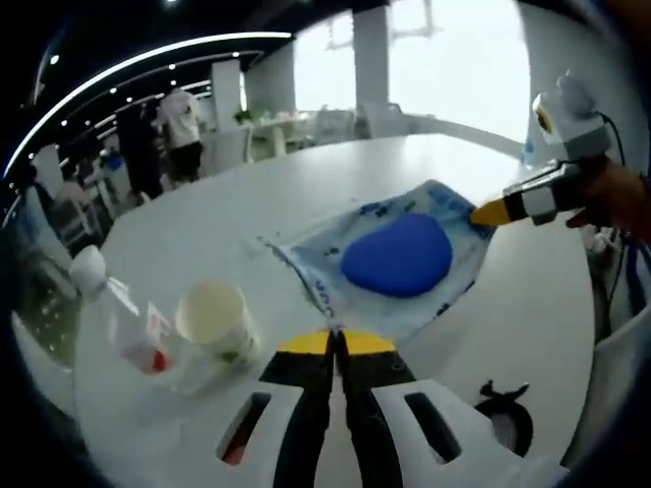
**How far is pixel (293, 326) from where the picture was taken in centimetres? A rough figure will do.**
23 centimeters

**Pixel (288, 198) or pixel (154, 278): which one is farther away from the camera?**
pixel (288, 198)

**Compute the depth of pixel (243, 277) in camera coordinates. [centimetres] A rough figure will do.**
30 centimeters

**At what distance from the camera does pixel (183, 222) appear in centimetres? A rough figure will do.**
45 centimeters

